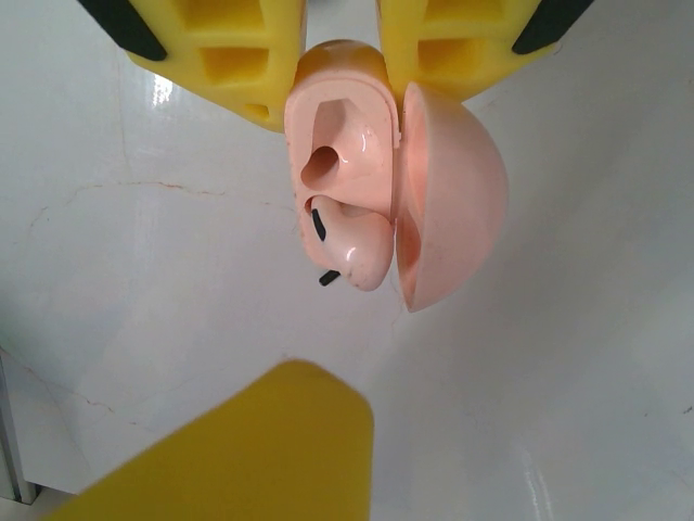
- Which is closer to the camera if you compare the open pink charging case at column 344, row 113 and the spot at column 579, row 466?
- That's the open pink charging case at column 344, row 113.
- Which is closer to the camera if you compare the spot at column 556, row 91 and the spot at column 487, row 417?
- The nearer one is the spot at column 556, row 91.
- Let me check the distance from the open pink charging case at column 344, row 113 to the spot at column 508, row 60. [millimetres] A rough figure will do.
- That's roughly 27 mm.
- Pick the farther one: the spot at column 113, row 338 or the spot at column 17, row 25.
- I'd go with the spot at column 113, row 338.
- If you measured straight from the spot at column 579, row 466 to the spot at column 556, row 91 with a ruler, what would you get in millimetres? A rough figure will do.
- 295 mm
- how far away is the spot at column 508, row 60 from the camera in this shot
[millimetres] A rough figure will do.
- 64 mm or so.
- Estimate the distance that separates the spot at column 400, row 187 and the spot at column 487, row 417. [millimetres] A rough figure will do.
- Close to 282 mm.
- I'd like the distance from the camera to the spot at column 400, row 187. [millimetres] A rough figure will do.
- 81 mm.
